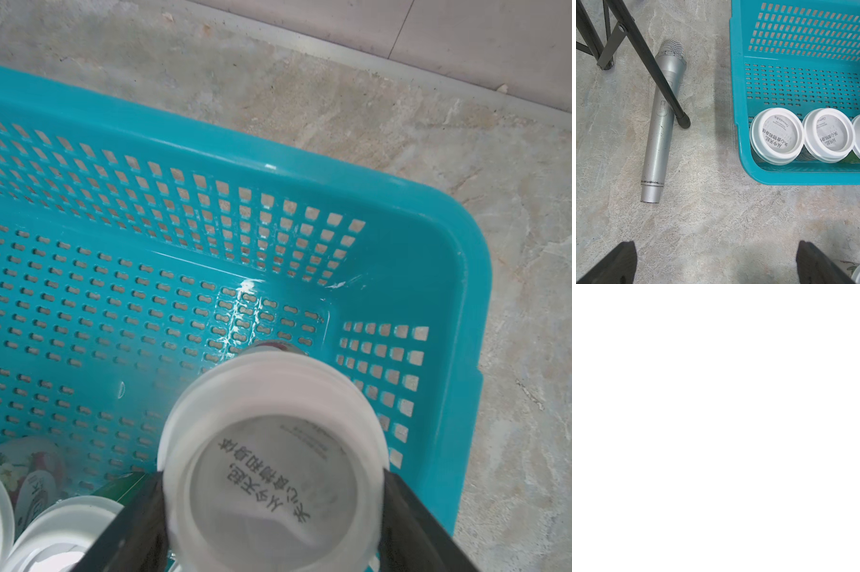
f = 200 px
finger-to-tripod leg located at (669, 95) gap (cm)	19.7
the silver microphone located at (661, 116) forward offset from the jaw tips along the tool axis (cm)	19.9
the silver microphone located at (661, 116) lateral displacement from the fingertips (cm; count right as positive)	-8.0
